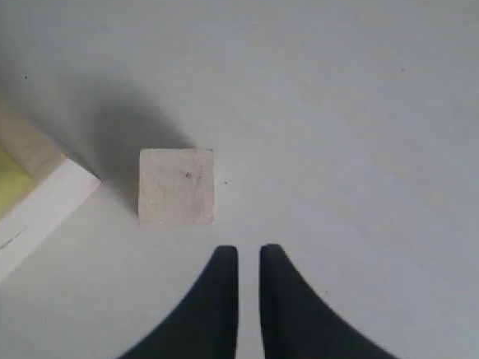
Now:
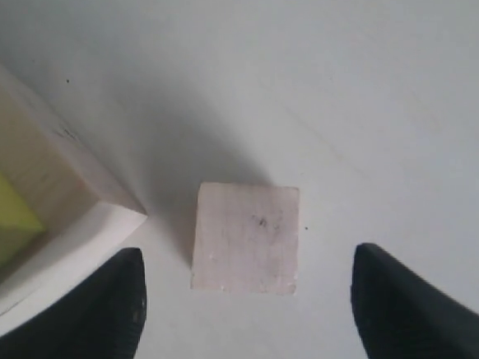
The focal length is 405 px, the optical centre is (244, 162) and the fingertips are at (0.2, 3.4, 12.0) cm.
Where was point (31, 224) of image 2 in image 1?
[24, 175]
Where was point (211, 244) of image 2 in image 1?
[151, 193]
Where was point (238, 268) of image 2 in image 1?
[172, 208]
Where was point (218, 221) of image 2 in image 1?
[155, 176]
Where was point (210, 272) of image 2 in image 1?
[151, 213]
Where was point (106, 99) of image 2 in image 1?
[59, 91]
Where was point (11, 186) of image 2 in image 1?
[6, 153]
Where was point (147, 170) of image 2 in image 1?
[97, 145]
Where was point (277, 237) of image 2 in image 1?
[199, 185]
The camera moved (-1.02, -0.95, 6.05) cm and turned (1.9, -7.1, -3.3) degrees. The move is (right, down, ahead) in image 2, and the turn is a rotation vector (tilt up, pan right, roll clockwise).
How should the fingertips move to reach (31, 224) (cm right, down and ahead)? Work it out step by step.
Match in image 1: (24, 175)
Lens distortion: small
Without the rotation = (24, 175) rotated by (-1.9, 7.1, 3.3) degrees = (84, 177)
Parallax in x = 84 - 31 = 53 px
Pixels from centre = 84 - 244 = -160 px
Depth = (focal length * move right - pixels from centre * move ahead) / parallax = (405 * (-1.02) - (-160) * 6.05) / 53 = (-413.1 - (-968)) / 53 = 554.9 / 53 = 10.5 cm
Right of the camera = (x - centre x) * depth / focal length = (31 - 244) * 10.5 / 405 = -5.5 cm
Down from the camera = (y - centre y) * depth / focal length = (224 - 162) * 10.5 / 405 = 1.6 cm
From the fingertips = (right, down, depth) - fingertips = (-5.5, 1.6, 10.5) - (0.2, 3.4, 12.0) = (-5.7, -1.8, -1.5) cm
Would the fingertips close on that exact spot? no
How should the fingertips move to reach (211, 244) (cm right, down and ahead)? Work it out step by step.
Match in image 1: (151, 193)
Lens distortion: small
Without the rotation = (151, 193) rotated by (-1.9, 7.1, 3.3) degrees = (200, 202)
Parallax in y = 202 - 244 = -42 px
Pixels from centre = 202 - 162 = 40 px
Depth = (focal length * move down - pixels from centre * move ahead) / parallax = (405 * (-0.95) - 40 * 6.05) / (-42) = (-384.75 - 242) / (-42) = -626.75 / (-42) = 14.9 cm
Right of the camera = (x - centre x) * depth / focal length = (211 - 244) * 14.9 / 405 = -1.2 cm
Down from the camera = (y - centre y) * depth / focal length = (244 - 162) * 14.9 / 405 = 3.0 cm
From the fingertips = (right, down, depth) - fingertips = (-1.2, 3.0, 14.9) - (0.2, 3.4, 12.0) = (-1.4, -0.4, 2.9) cm
Would the fingertips close on that exact spot? no
